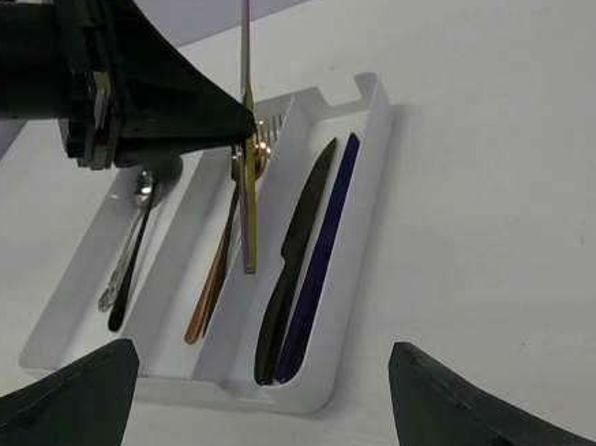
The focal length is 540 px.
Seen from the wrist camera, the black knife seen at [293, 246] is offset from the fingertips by fourteen millimetres right.
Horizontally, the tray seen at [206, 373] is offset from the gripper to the left.
